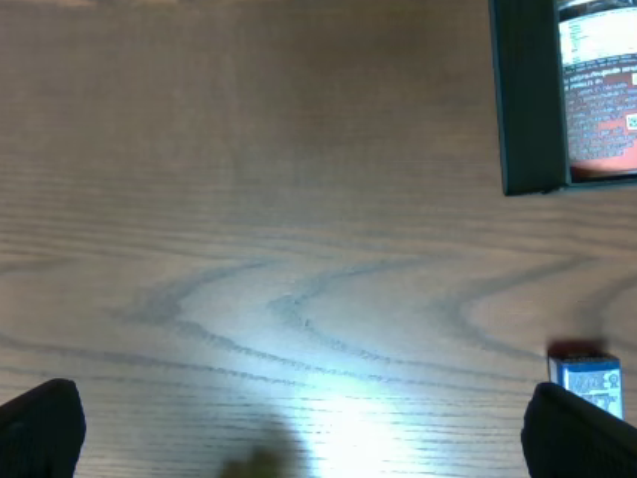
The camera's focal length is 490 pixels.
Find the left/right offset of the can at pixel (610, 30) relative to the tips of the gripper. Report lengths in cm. I'd say 17.0 centimetres right.
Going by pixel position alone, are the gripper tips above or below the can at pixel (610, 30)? In the image, the gripper tips are below the can at pixel (610, 30).
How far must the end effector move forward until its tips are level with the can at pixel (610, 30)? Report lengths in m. Approx. 0.211 metres.
